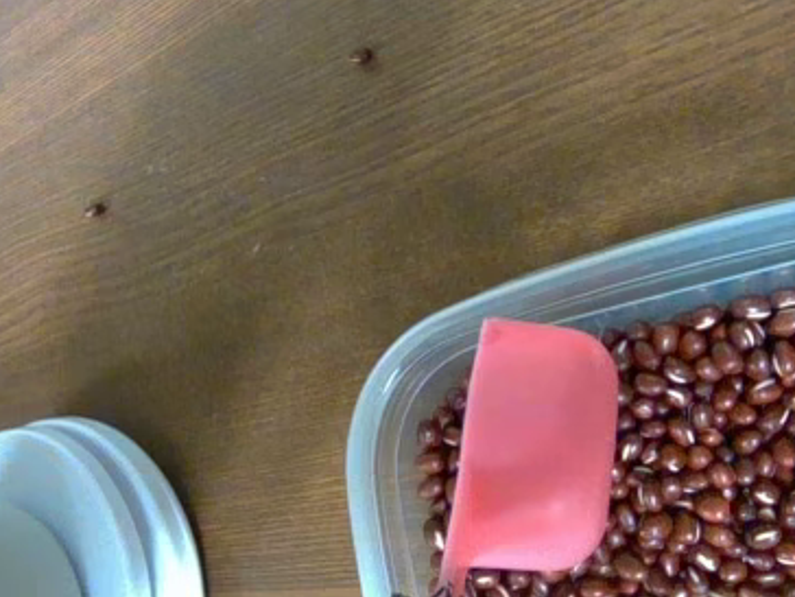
**Question:** Teleop here, how wide is the pink scoop so I can set the jaws? In millimetres, please.
**Answer:** 25 millimeters

**Question:** So how long's the pink scoop? In millimetres, please.
**Answer:** 40 millimeters

